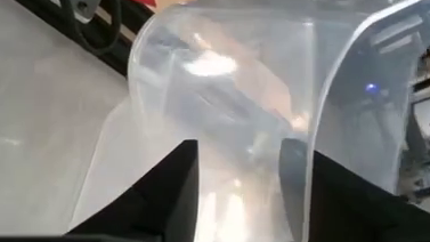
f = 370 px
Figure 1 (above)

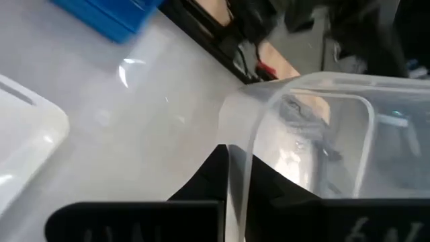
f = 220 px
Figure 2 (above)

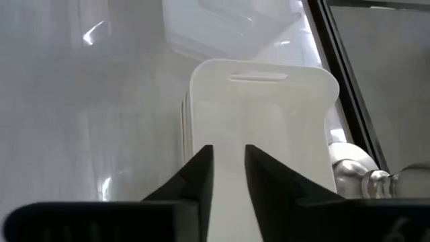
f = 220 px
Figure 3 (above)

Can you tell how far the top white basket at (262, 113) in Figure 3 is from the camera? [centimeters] Maybe 27.7 centimetres.
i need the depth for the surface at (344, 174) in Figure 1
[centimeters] About 8.2 centimetres from the camera.
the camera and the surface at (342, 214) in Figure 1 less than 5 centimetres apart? No.
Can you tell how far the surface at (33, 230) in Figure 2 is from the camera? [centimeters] Its depth is about 22.4 centimetres.
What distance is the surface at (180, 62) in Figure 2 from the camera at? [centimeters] The surface at (180, 62) in Figure 2 sits about 40.3 centimetres away.
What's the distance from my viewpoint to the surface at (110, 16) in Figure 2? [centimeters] 28.0 centimetres from the camera.
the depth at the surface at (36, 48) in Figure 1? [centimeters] Close to 25.4 centimetres.
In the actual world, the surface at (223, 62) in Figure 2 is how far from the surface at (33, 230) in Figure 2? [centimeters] That's roughly 39.1 centimetres.
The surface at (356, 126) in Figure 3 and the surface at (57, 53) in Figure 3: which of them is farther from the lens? The farther one is the surface at (356, 126) in Figure 3.
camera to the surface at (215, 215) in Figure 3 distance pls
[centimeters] It's about 24.8 centimetres away.
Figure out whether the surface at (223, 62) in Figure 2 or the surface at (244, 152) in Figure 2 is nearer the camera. The surface at (244, 152) in Figure 2, it seems.
